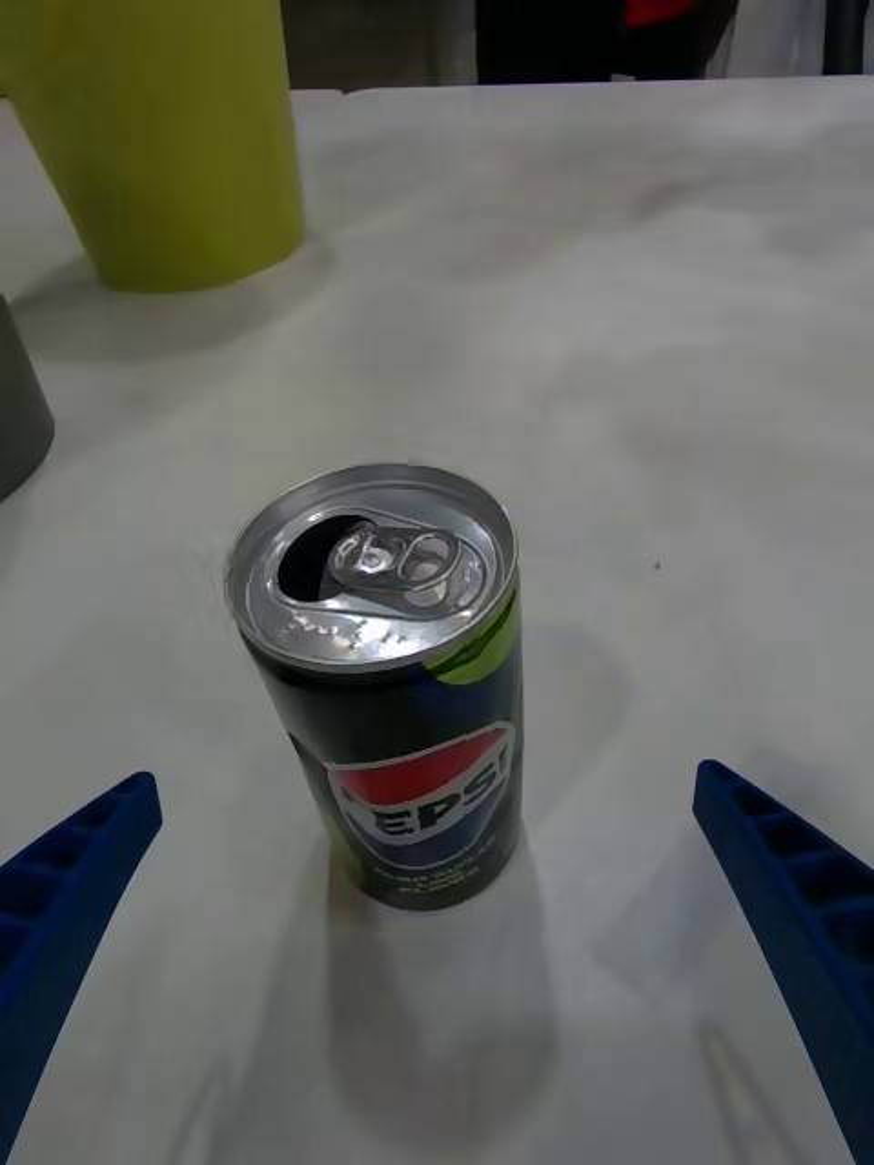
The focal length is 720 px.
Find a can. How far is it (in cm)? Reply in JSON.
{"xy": [386, 683], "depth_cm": 11.3}
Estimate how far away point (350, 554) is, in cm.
12.9
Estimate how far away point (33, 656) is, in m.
0.26
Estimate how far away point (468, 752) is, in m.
0.14
